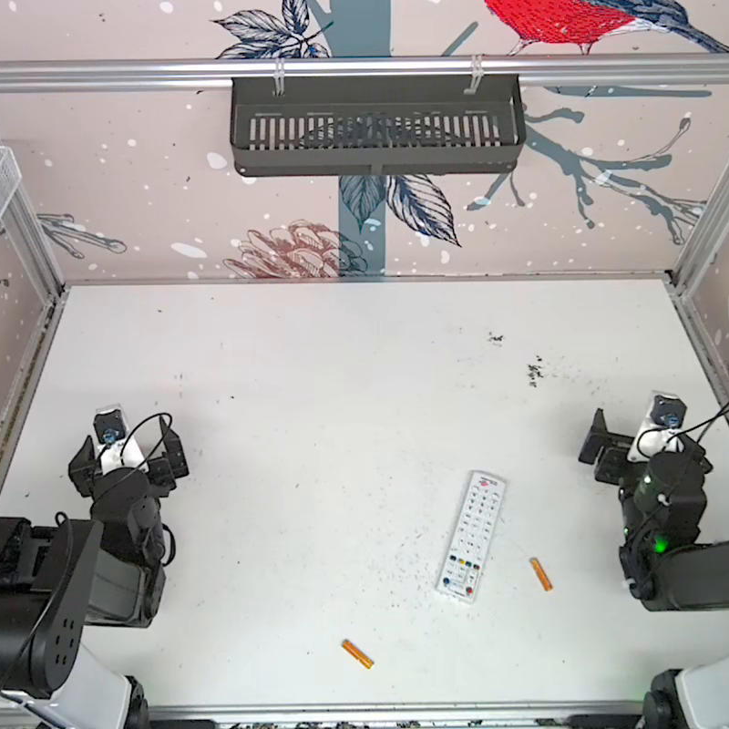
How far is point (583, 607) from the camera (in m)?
0.881
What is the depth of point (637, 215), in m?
1.181
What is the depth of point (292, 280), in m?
1.295
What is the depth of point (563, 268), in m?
1.286
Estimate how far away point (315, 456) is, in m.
1.015
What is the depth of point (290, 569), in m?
0.897
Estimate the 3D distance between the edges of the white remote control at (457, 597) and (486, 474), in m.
0.177
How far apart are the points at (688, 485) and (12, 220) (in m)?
1.110
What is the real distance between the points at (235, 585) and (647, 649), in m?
0.530
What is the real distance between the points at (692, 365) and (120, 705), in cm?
99.3
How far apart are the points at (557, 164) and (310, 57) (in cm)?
45.0
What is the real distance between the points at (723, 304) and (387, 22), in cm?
76.1
